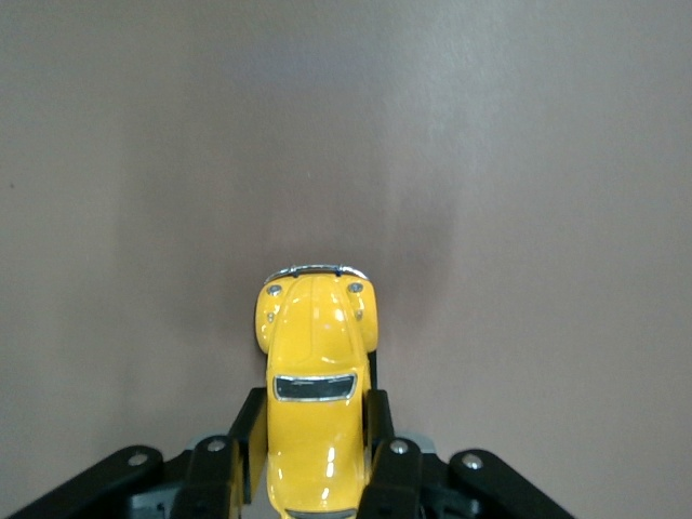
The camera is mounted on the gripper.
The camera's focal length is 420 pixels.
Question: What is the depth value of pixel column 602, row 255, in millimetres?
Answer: 173 millimetres.

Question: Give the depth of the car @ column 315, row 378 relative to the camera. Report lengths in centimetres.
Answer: 14.7 centimetres.

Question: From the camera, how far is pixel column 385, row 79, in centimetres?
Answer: 16.7 centimetres.

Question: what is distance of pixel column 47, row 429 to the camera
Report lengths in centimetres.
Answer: 17.9 centimetres.

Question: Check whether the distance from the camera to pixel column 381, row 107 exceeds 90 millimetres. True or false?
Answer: True.

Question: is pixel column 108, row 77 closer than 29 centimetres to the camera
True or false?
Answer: True.

